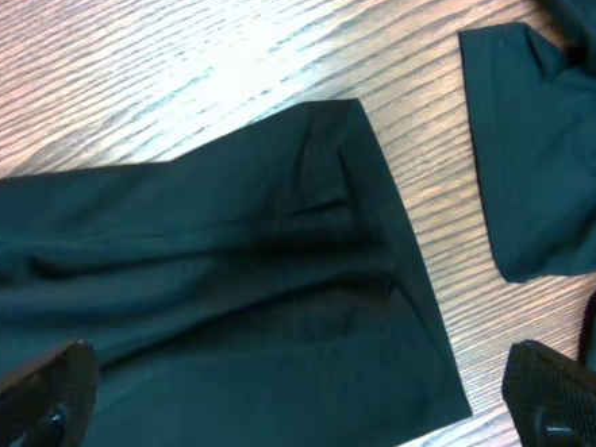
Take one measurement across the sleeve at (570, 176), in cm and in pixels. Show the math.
True size ≈ 14.0 cm
Edges: (552, 44), (583, 272)
Size in the image = √((583 - 552)² + (272 - 44)²) = 230 px
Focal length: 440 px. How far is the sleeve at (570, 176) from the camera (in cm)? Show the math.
Distance from the camera = focal length × true size / size in the image = 440 × 14.0 / 230 = 26.8 cm
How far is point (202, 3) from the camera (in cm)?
25.0
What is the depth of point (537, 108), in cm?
26.3
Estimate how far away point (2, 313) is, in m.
0.270
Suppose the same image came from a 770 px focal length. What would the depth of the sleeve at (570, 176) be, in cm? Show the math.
Distance from the camera = focal length × true size / size in the image = 770 × 14.0 / 230 = 46.9 cm
